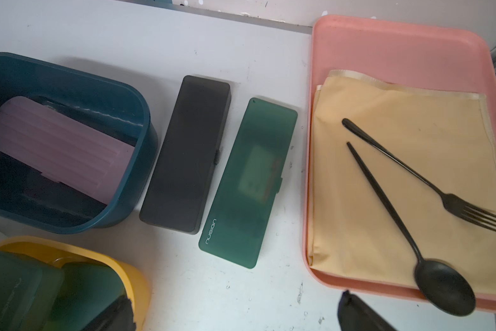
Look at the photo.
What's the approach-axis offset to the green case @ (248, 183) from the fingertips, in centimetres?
17.2 centimetres.

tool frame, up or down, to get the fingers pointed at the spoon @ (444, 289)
Down.

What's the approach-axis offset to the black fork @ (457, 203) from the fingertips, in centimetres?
16.9 centimetres.

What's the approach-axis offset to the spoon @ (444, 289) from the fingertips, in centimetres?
9.7 centimetres.

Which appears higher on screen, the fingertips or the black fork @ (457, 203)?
The black fork @ (457, 203).

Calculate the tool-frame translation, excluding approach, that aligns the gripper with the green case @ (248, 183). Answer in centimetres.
Right 1.4 centimetres, then down 2.8 centimetres.

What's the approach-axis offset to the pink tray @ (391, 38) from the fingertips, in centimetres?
34.7 centimetres.

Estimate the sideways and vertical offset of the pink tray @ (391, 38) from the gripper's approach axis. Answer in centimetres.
Right 24.9 centimetres, then up 13.0 centimetres.

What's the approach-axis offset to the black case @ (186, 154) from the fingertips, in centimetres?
19.3 centimetres.

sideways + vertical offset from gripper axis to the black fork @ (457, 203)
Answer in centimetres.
Right 27.8 centimetres, then down 5.2 centimetres.

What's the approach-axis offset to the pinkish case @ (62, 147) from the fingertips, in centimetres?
19.5 centimetres.

